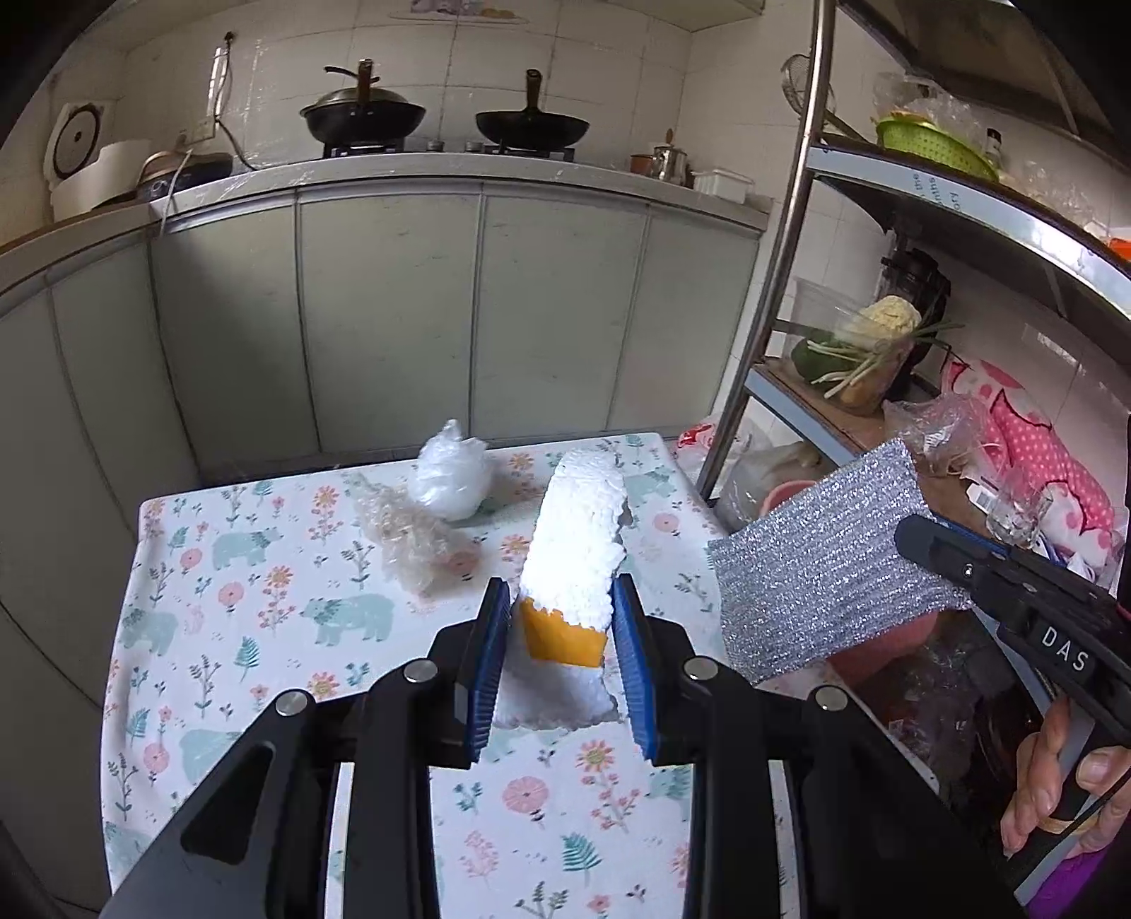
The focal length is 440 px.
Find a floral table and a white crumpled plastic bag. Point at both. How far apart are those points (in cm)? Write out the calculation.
Floral table: pixel (283, 637), depth ≈ 22.7 cm
White crumpled plastic bag: pixel (453, 474), depth ≈ 31.1 cm
Gap in the image plane ≈ 14.6 cm
Depth gap = 31.1 − 22.7 = 8.4 cm
Total distance = √(gap in the image plane² + depth gap²) = √(14.6² + 8.4²) = 16.8 cm
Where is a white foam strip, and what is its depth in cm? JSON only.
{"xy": [577, 545], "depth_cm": 12.8}
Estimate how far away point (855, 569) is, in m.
0.166
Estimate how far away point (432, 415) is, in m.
1.053
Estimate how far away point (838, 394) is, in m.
0.547
